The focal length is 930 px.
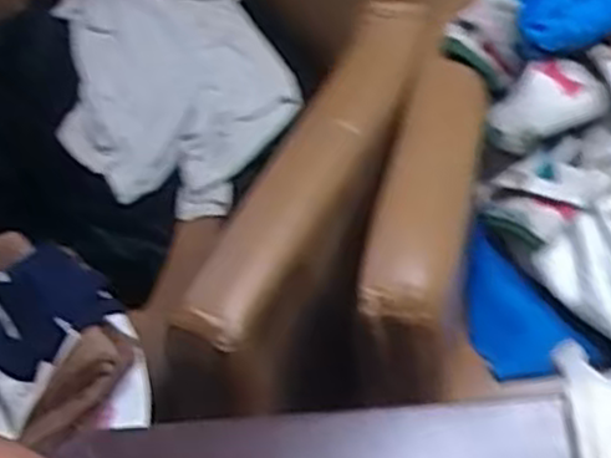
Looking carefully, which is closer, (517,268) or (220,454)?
(220,454)

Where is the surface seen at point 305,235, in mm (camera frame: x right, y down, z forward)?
(0, 6, 862)

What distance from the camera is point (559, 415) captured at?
1.845 ft

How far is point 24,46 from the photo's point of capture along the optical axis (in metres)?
1.09

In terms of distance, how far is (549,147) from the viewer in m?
0.92

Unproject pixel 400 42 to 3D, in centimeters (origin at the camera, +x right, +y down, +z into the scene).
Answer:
(10.1, -19.9, 99.3)

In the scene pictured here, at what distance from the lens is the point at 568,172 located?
91.7 cm

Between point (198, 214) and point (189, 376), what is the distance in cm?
21.3

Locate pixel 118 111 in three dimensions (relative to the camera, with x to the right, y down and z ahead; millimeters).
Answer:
(-213, -134, 1046)

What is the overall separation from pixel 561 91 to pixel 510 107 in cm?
5.0

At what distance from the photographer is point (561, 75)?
908mm

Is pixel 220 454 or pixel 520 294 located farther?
pixel 520 294

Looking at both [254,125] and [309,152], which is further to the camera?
[254,125]

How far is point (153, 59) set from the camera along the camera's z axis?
1066 mm

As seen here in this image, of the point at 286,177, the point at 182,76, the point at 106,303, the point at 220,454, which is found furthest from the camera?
the point at 182,76

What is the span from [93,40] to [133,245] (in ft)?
0.81

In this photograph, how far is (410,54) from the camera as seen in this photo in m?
0.99

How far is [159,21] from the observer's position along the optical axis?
3.552 feet

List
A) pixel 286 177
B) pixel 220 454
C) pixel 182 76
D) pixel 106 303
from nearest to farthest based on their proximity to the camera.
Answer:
pixel 220 454, pixel 106 303, pixel 286 177, pixel 182 76

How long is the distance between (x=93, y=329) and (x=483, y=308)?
430 mm

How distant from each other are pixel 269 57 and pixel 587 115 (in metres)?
0.39

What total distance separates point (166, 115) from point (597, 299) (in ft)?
1.68

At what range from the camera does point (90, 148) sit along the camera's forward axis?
3.325ft
